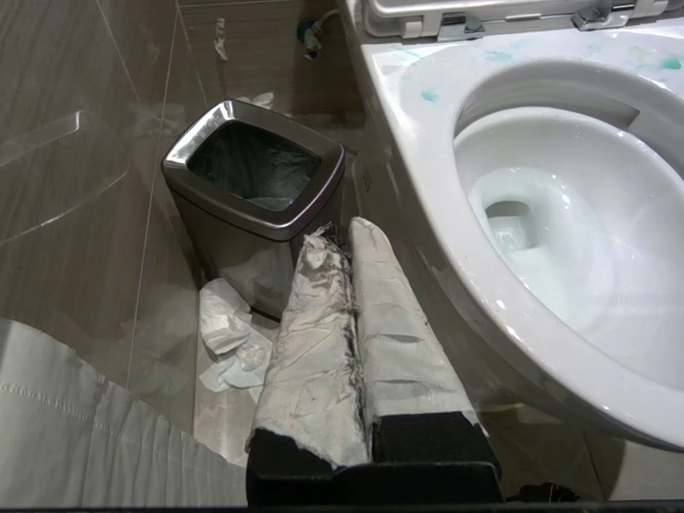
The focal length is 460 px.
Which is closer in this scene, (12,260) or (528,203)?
(12,260)

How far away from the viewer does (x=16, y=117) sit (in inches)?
12.80

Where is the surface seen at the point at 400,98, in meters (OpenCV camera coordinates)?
(0.062, -0.174, 0.518)

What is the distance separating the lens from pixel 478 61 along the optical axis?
0.539 m

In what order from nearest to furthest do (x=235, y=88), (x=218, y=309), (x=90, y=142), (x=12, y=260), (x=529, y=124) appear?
(x=12, y=260), (x=90, y=142), (x=529, y=124), (x=218, y=309), (x=235, y=88)

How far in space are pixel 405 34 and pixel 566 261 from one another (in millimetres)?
338

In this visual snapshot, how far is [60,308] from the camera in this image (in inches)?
13.77

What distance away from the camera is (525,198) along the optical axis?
2.090 ft

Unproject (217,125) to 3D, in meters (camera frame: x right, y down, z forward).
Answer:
(-0.186, -0.197, 0.679)

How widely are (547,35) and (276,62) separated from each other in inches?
23.99

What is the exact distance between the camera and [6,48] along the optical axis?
32.1 centimetres

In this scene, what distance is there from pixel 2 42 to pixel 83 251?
17.5 cm

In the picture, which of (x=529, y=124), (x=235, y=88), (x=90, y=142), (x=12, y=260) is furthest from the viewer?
(x=235, y=88)

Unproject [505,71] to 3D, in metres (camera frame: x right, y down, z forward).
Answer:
(0.180, -0.206, 0.533)

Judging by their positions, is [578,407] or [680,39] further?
[680,39]

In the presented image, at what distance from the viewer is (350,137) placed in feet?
3.488

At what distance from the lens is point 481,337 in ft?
1.354

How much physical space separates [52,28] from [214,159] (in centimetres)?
31.8

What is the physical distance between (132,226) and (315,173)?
0.251 metres

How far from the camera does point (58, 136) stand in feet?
1.257

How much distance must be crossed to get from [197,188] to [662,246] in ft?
1.827

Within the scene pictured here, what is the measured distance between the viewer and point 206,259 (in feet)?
2.476
